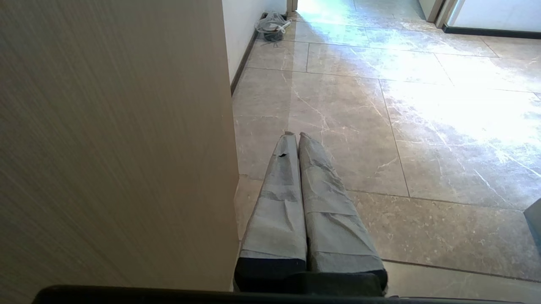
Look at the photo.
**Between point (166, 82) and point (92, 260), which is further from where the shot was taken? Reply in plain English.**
Of point (92, 260) and point (166, 82), the one sitting further away is point (166, 82).

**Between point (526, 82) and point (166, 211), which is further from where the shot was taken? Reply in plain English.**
Of point (166, 211) and point (526, 82), the one sitting further away is point (526, 82).

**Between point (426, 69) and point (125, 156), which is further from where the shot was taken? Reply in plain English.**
Of point (125, 156) and point (426, 69), the one sitting further away is point (426, 69).

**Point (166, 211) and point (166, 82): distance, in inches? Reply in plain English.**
The distance separating point (166, 211) and point (166, 82) is roughly 5.9 in.

